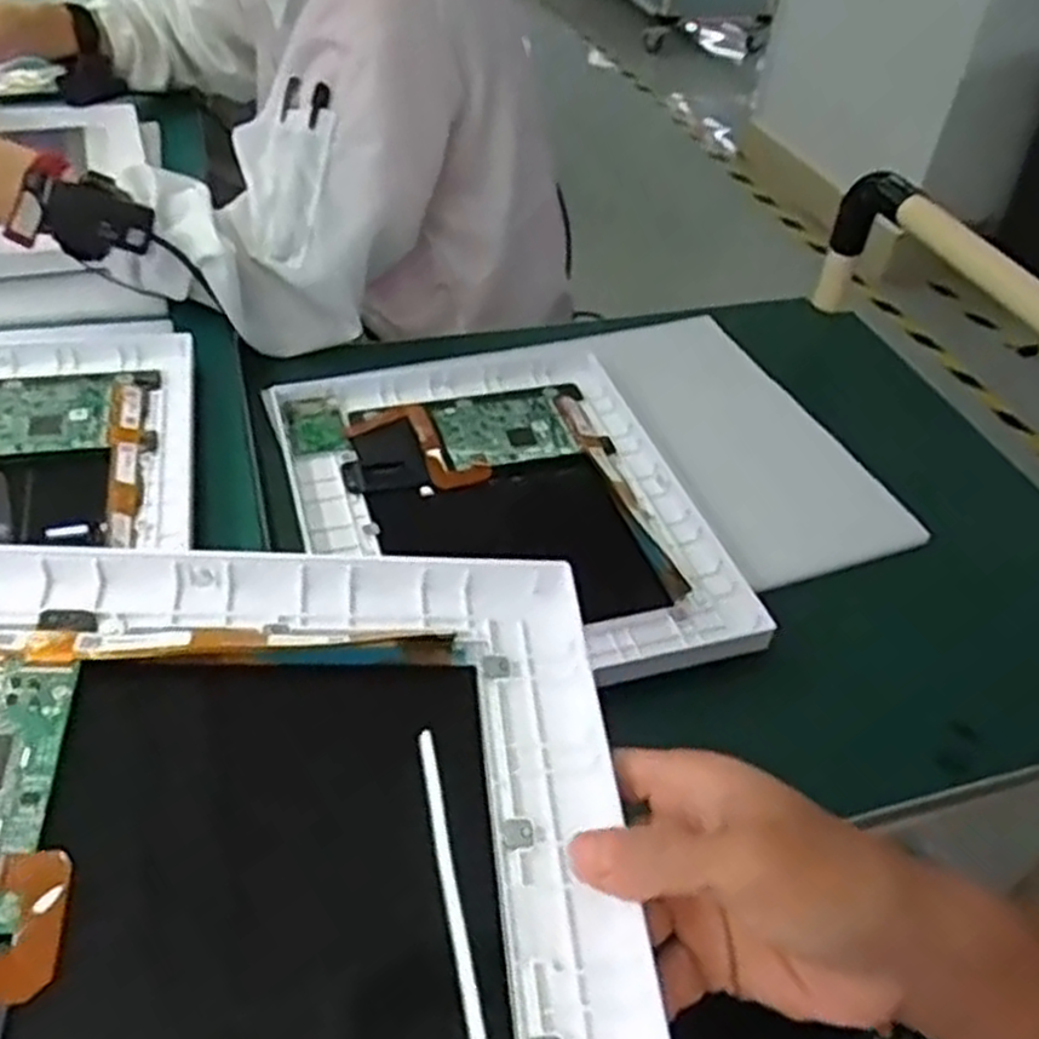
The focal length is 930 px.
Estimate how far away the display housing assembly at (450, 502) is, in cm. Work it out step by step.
Edge pixels: (264, 393), (771, 637)
True size ≈ 38.0 cm
Apparent size = √((771 - 264)² + (637 - 393)²) = 563 px
Distance = focal length × true size / apparent size = 930 × 38.0 / 563 = 62.8 cm
